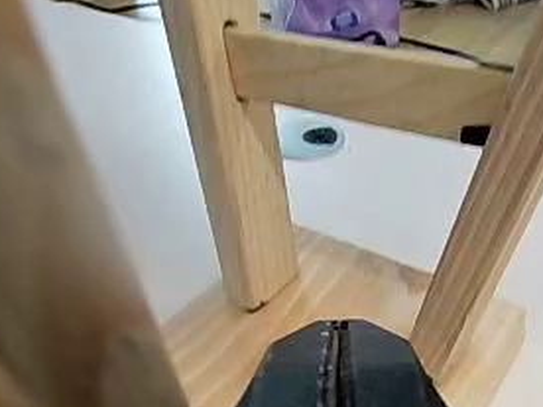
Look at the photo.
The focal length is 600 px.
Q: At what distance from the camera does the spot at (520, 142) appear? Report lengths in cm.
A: 15.7
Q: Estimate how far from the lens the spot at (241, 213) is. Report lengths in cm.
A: 24.8
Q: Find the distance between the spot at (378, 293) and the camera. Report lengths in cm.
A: 28.3
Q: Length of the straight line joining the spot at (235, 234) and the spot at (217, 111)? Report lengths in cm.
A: 5.4
